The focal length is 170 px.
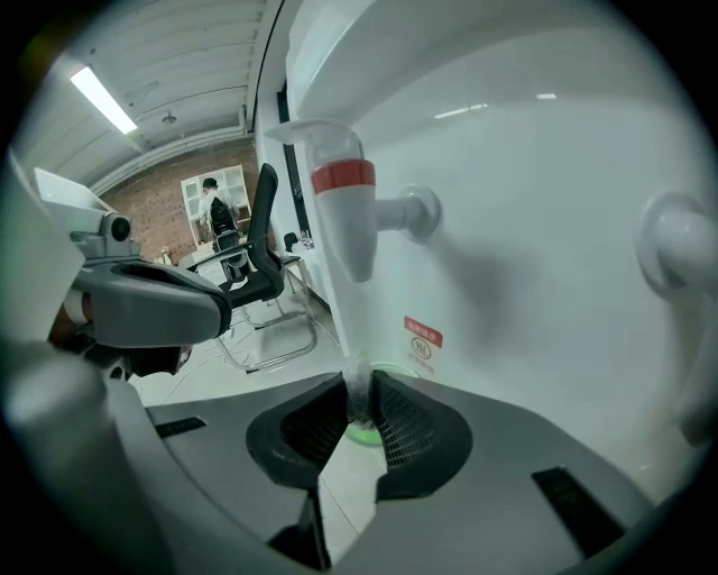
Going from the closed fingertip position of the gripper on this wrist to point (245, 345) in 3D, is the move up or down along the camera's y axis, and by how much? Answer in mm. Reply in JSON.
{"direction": "down", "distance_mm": 349}

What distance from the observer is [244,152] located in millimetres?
2105

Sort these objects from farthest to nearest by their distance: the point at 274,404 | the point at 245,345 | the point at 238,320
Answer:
the point at 238,320 → the point at 245,345 → the point at 274,404

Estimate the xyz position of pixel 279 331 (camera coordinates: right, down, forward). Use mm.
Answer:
(-607, 314, 1166)

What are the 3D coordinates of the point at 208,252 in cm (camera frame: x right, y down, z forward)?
(-218.1, -53.1, 189.3)

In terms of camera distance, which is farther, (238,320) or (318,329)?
(238,320)

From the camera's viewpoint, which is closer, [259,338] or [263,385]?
[263,385]

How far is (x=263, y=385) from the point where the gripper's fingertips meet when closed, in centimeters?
92.1

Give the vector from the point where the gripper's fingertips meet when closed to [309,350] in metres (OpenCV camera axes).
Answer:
(-0.305, 0.310, 0.840)

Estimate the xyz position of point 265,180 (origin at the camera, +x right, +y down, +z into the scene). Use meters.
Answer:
(-0.436, -0.494, 0.628)

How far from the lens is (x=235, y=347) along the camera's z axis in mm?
1027

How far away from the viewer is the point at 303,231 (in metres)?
2.131

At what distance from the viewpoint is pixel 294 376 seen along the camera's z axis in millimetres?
788

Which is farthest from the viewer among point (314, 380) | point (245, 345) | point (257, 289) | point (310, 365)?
point (245, 345)

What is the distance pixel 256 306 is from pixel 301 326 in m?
0.784

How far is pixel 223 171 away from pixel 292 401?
3.443 metres

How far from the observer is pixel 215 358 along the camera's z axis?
0.923 metres

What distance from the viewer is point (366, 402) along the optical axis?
3.75 inches

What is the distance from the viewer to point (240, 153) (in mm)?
2082

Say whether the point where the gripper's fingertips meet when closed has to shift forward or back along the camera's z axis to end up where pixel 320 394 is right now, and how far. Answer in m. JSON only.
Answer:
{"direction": "back", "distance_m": 0.031}

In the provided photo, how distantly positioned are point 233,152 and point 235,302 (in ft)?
10.463

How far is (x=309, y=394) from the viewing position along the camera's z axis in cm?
7.3

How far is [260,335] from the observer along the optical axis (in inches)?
45.19

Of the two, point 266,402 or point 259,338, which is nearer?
point 266,402

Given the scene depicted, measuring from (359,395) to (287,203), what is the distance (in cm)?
244.3

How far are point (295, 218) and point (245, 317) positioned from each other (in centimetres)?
148.5

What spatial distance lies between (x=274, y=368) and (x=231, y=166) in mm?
3302
